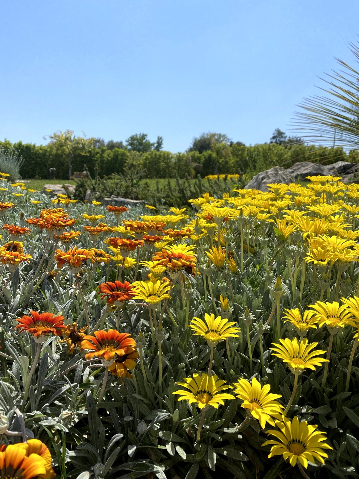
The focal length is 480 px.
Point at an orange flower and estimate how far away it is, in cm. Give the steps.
Position in the image: (107, 345)
Edges: (81, 348), (135, 342)
Apparent span = sqrt((135 - 81)^2 + (348 - 342)^2) = 54 px
True span: about 7.1 cm
Distance = focal length * true span / apparent span = 480 * 7.1 / 54 = 63.1 cm
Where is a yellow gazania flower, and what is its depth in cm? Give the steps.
Position in the image: (298, 442)
Edges: (267, 433), (332, 448)
Apparent span = sqrt((332 - 267)^2 + (448 - 433)^2) = 67 px
True span: about 8.4 cm
Distance = focal length * true span / apparent span = 480 * 8.4 / 67 = 60.2 cm
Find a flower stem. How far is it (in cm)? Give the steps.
Position in the image: (31, 371)
Edges: (24, 402), (40, 343)
Apparent span = sqrt((40 - 24)^2 + (402 - 343)^2) = 61 px
True span: about 8.3 cm
Distance = focal length * true span / apparent span = 480 * 8.3 / 61 = 65.3 cm
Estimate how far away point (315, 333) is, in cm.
71.8
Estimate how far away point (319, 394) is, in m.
0.687
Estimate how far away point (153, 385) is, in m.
0.682
